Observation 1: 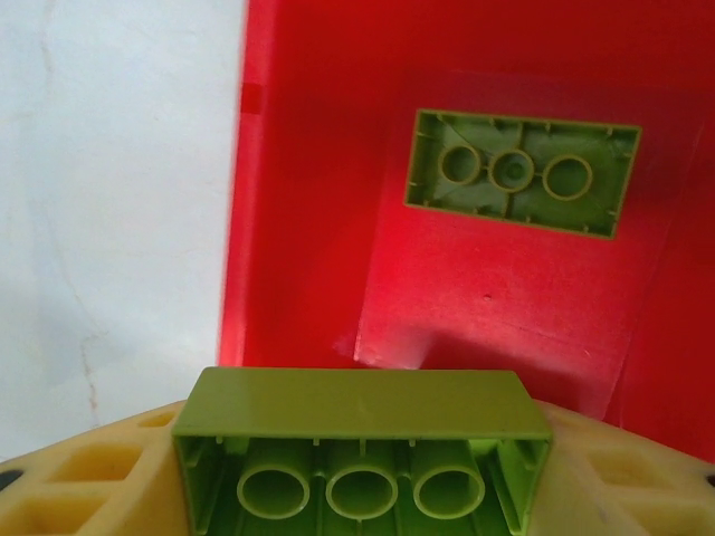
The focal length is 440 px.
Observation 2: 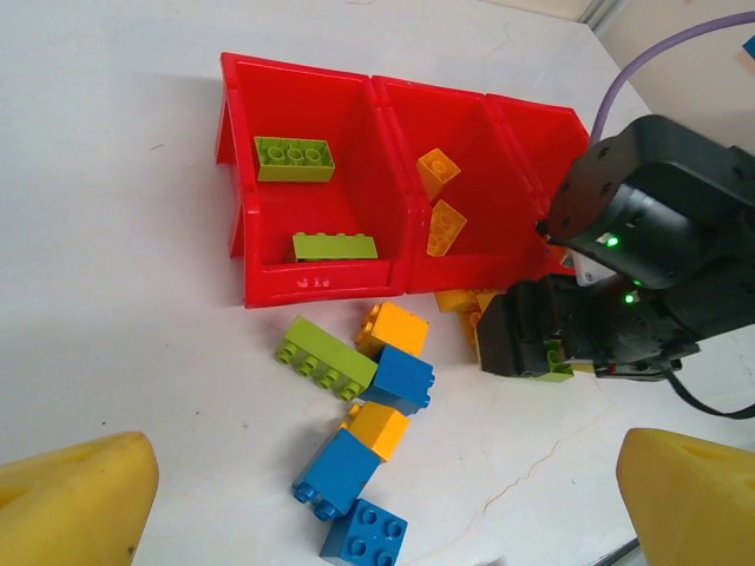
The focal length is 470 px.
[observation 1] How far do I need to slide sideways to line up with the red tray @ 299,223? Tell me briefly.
Just about 18mm to the left.
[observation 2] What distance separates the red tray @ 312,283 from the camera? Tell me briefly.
312mm.
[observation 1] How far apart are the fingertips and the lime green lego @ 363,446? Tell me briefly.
Something like 20mm.
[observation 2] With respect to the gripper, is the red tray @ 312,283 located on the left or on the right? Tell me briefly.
Hmm, left.
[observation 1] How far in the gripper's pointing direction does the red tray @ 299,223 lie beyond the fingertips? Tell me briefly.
Around 51mm forward.
